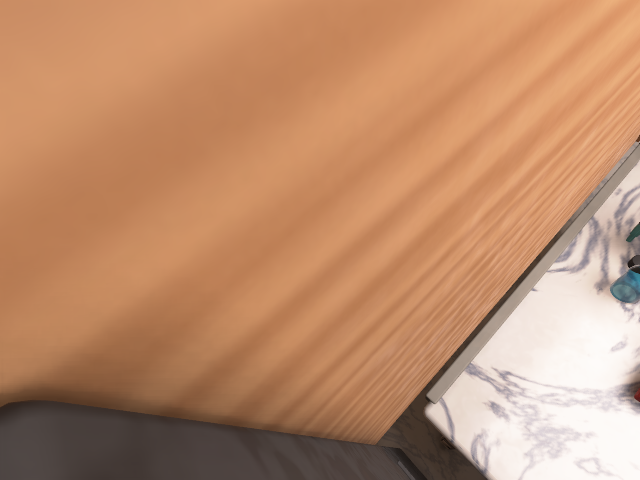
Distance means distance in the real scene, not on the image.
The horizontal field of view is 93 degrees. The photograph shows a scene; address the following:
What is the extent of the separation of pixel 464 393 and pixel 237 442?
2.508 feet

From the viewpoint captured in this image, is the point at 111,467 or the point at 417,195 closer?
the point at 111,467

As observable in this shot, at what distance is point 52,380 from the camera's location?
80 millimetres

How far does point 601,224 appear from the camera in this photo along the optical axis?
0.870 metres

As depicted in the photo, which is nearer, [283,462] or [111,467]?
[111,467]

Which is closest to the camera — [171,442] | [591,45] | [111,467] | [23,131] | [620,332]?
[23,131]

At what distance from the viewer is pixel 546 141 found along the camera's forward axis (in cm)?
26.9

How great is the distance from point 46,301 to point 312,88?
0.276ft

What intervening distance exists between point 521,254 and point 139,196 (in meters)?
0.655

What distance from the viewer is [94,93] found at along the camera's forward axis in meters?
0.055

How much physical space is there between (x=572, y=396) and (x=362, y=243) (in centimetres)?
83.3

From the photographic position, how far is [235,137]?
77 millimetres

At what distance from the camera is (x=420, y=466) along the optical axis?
1278mm

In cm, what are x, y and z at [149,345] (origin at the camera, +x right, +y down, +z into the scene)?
(-5.4, 3.3, 9.5)

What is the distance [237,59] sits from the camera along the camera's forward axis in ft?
0.223

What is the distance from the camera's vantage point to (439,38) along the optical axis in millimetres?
108

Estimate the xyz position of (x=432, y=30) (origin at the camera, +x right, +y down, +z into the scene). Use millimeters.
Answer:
(38, -72, 103)

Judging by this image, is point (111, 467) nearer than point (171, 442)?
Yes

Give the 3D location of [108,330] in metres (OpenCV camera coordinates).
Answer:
(-0.058, 0.025, 0.083)

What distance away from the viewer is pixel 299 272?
0.419 ft

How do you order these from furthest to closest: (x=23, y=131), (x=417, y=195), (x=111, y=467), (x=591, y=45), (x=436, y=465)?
(x=436, y=465), (x=591, y=45), (x=417, y=195), (x=111, y=467), (x=23, y=131)

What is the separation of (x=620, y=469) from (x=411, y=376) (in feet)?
1.694

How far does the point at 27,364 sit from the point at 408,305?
0.784 ft
